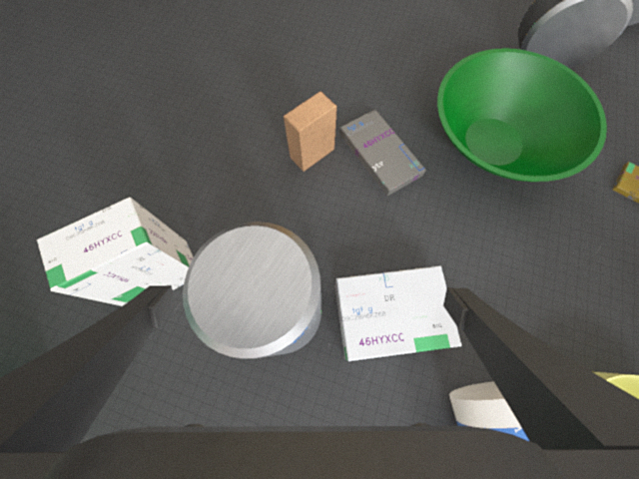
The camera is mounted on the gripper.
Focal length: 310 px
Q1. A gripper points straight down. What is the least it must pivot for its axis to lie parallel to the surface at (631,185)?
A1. 90 degrees

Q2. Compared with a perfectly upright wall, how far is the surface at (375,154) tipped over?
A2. 90 degrees

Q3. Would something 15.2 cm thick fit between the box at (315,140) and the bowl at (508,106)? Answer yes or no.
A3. no

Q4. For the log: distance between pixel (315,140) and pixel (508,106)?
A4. 20.4 cm

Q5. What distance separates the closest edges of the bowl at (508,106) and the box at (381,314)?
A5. 8.8 cm

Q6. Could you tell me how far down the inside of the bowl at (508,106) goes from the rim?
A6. 4.4 cm

